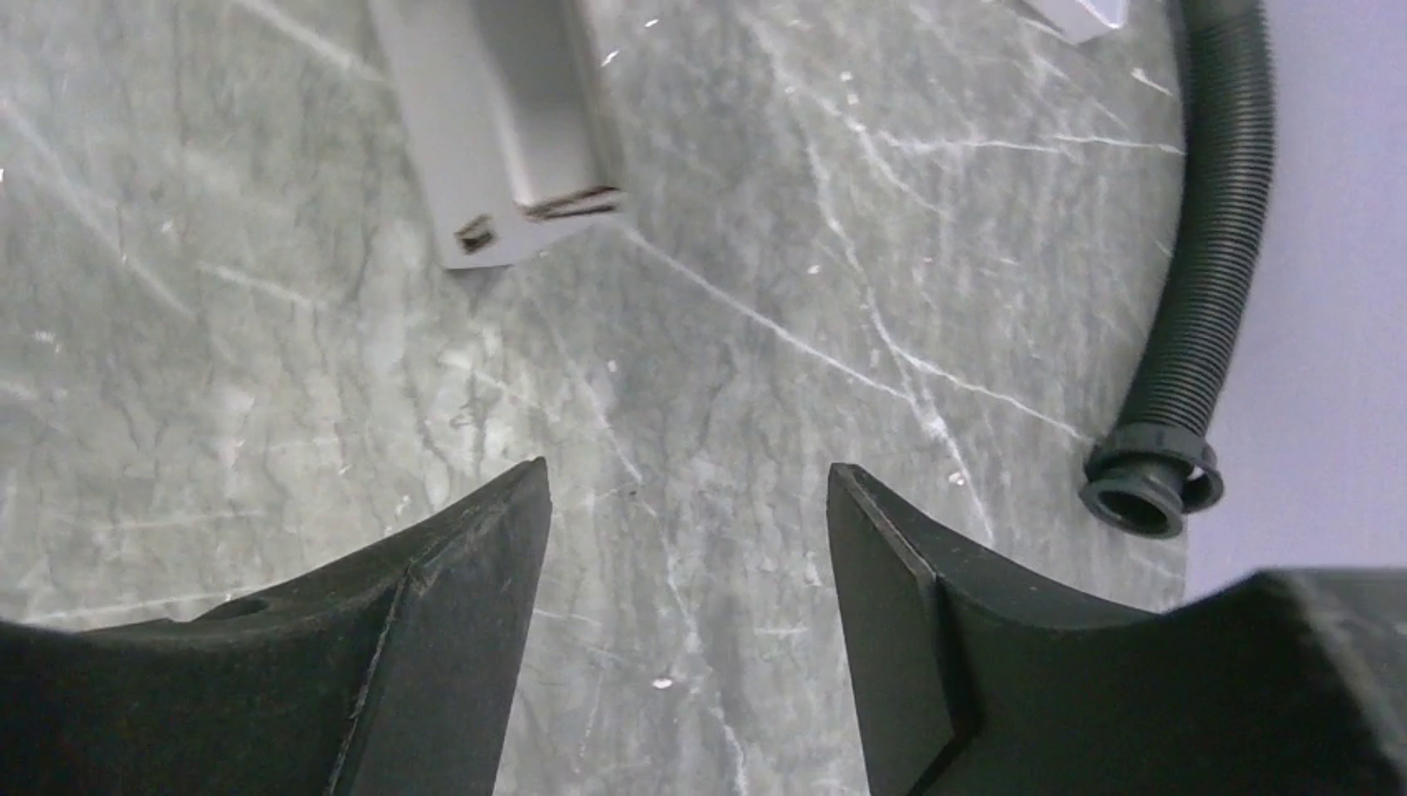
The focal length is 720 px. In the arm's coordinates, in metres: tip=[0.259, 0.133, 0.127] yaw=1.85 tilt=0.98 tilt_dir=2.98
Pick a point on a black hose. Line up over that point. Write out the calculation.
Black hose: at (1150, 468)
Where the gripper would land: (512, 439)
Offset right in the picture: about 0.354 m
Offset up in the picture: about -0.031 m
Picture right, in the arm's axes = (cos(yaw), sin(yaw)) = (cos(1.85), sin(1.85)) = (-0.276, 0.961)
Picture up, in the arm's axes = (-sin(yaw), cos(yaw)) = (-0.961, -0.276)
Move = offset right * picture right + offset up * picture up = 0.354 * (-0.276, 0.961) + (-0.031) * (-0.961, -0.276) = (-0.068, 0.349) m
New position = tip + move = (0.259, 0.133) + (-0.068, 0.349) = (0.191, 0.482) m
Distance to move = sqrt((-0.068)^2 + 0.349^2) = 0.356 m
Lined up already (within 0.02 m)? 0.356 >= 0.02, so no
